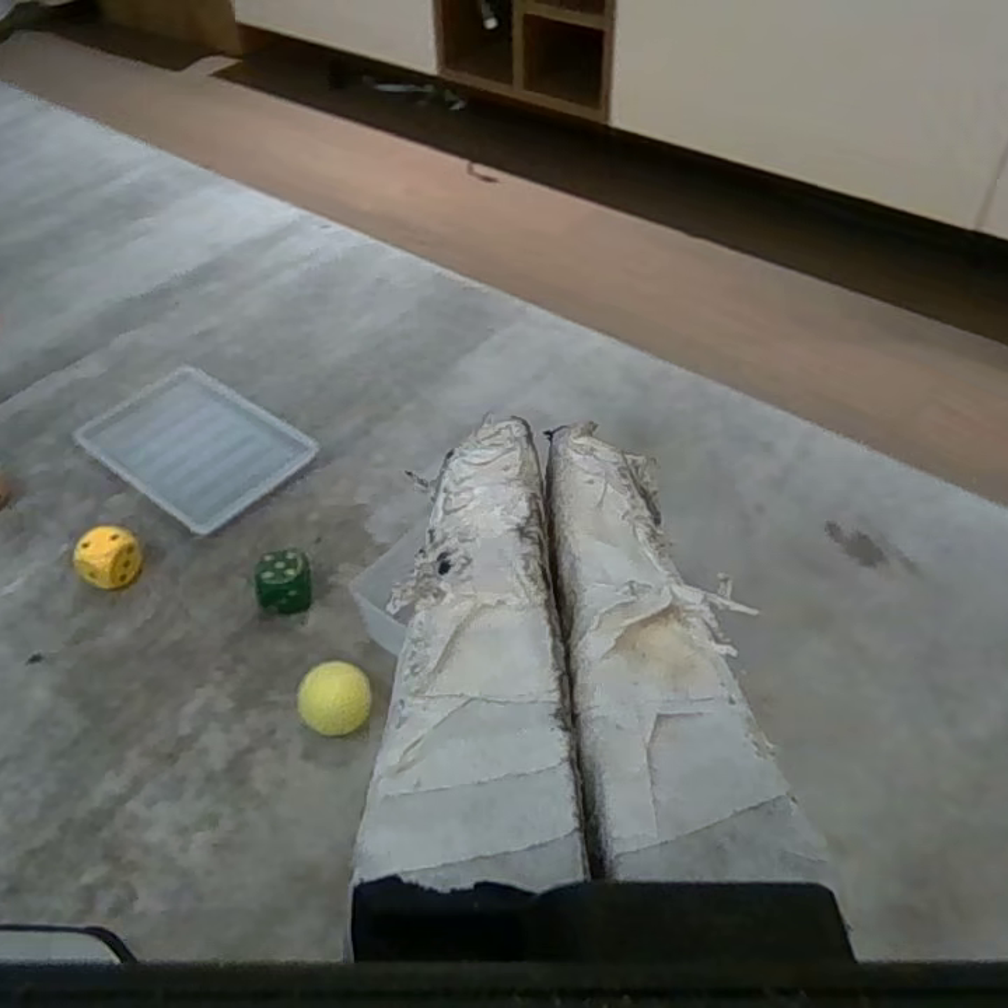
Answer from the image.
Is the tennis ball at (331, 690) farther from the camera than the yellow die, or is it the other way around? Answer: yellow die
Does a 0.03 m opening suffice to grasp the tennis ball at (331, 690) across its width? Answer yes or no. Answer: No.
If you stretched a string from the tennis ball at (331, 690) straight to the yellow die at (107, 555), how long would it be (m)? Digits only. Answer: 0.302
